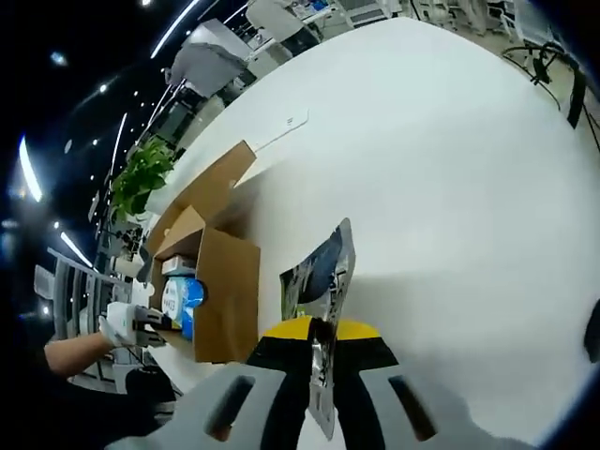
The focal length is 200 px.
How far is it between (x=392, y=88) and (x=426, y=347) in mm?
356

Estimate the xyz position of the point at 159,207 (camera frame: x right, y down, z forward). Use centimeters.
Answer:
(-64.2, -8.8, 62.1)

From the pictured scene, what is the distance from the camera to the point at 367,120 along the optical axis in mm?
251

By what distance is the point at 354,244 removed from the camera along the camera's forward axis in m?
0.199

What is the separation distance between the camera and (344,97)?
11.85 inches

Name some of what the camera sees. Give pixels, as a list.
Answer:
- silvery-blue soft pouch (323, 281)

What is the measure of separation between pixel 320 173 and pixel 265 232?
11.3 centimetres

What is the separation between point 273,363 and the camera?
0.064 meters

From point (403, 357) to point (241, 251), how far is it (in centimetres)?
21.0

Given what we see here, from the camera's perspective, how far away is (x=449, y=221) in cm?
15.3

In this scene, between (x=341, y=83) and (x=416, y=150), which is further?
(x=341, y=83)

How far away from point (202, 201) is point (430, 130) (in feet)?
0.917

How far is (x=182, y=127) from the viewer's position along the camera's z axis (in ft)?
14.661

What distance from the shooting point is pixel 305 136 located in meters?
0.313

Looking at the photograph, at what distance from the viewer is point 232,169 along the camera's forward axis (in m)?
0.239

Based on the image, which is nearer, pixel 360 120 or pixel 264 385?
pixel 264 385

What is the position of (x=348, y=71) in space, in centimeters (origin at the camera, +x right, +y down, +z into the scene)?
(7.2, -35.3, 33.6)

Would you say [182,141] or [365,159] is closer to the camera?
[365,159]
